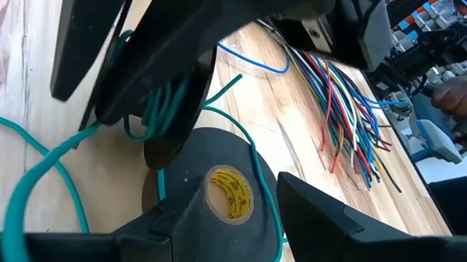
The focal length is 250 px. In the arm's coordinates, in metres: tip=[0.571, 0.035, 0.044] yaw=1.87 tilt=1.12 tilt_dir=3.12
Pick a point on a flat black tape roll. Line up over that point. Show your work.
Flat black tape roll: pixel (231, 194)
Where the gripper would land: (215, 205)
Error right in the image ≈ 0.010 m
Error up in the image ≈ 0.008 m
Image right, in the arm's axes = (cos(yaw), sin(yaw)) = (cos(1.87), sin(1.87)) = (-0.295, 0.956)
Image up, in the arm's axes = (-sin(yaw), cos(yaw)) = (-0.956, -0.295)
Move = error right · image right + error up · image up = 0.010 · (-0.295, 0.956) + 0.008 · (-0.956, -0.295) = (-0.011, 0.007) m
Target = tip + move = (0.571, 0.035) + (-0.011, 0.007) = (0.560, 0.042) m
Length of the move = √((-0.011)² + 0.007²) = 0.013 m
Lined up before moving (within 0.02 m)? 0.013 < 0.02, so yes
